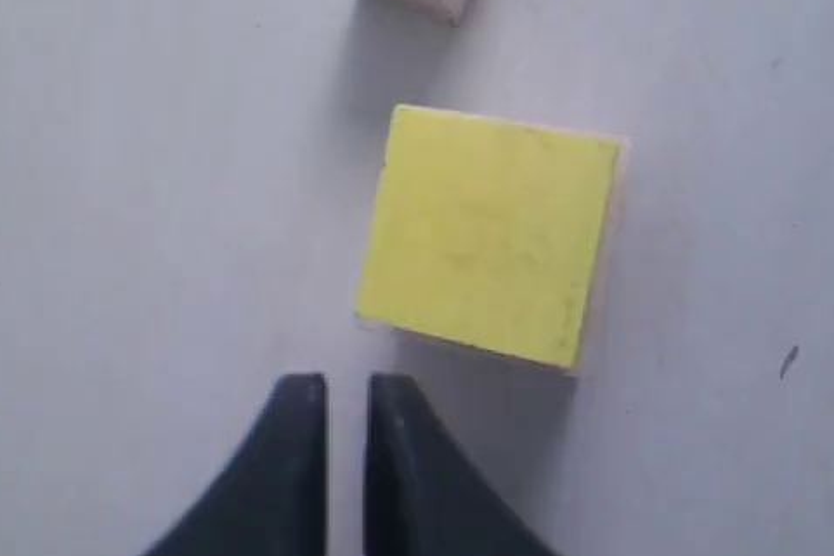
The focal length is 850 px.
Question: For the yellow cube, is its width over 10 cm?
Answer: No.

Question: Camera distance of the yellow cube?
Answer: Approximately 22.4 cm.

